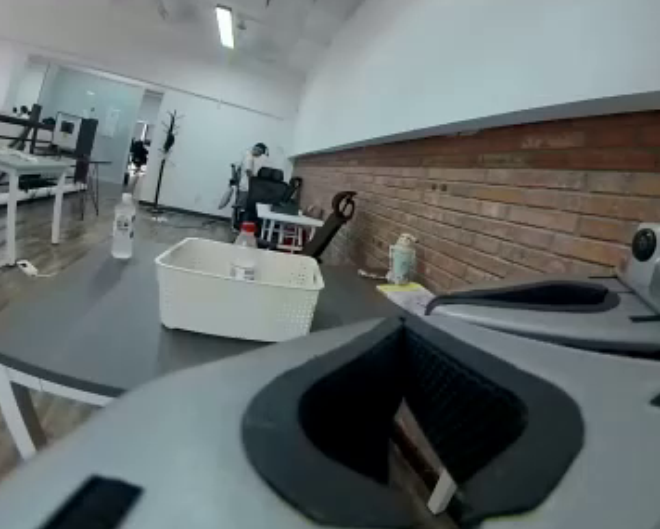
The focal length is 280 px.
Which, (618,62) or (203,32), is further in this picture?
(203,32)

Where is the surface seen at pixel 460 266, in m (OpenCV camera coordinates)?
(0.470, 0.024, 0.967)

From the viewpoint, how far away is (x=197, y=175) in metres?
4.880

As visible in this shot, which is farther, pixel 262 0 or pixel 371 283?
pixel 262 0

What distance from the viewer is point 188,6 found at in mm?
3362

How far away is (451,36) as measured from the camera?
80.4cm

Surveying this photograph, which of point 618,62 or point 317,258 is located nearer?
point 618,62

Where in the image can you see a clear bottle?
(123, 225)

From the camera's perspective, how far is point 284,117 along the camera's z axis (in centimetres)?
488.6

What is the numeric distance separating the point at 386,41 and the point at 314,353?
197.8cm

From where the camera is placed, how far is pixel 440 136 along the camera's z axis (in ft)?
3.568

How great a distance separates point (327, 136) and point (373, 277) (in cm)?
171.5

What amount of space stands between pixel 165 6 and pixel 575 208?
609.1cm

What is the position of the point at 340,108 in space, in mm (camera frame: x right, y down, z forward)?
(43, -1330, 2183)

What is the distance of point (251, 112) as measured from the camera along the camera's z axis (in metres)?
4.724

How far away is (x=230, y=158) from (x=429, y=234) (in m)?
4.739

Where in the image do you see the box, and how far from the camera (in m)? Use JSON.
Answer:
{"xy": [238, 288], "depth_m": 0.609}

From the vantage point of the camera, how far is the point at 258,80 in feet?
14.897

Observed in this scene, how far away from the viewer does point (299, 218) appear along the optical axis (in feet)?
8.463
